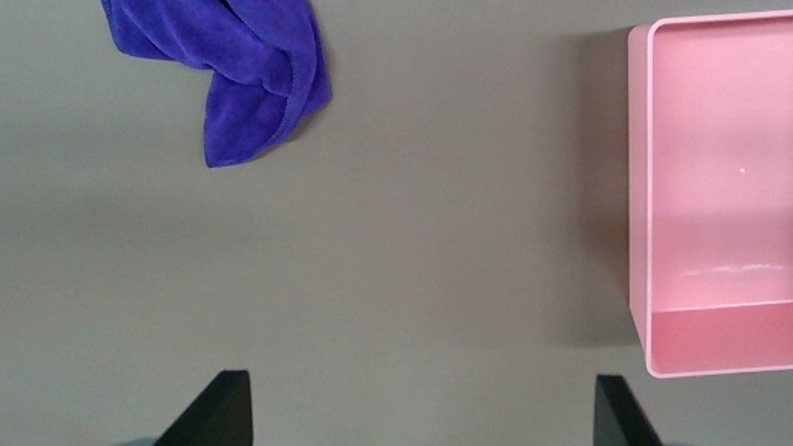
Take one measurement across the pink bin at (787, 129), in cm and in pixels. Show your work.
Physical size ≈ 33.0 cm
Edges: (787, 10), (789, 367)
Size in pixels = √((789 − 787)² + (367 − 10)²) = 357 px
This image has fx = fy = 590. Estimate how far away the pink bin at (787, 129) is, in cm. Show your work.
Depth = focal length × physical size ÷ size in pixels = 590 × 33.0 ÷ 357 = 54.5 cm
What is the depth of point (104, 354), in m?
0.655
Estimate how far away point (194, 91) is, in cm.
57.2
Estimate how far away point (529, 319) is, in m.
0.637
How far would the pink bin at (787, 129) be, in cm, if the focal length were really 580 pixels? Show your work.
Depth = focal length × physical size ÷ size in pixels = 580 × 33.0 ÷ 357 = 53.6 cm
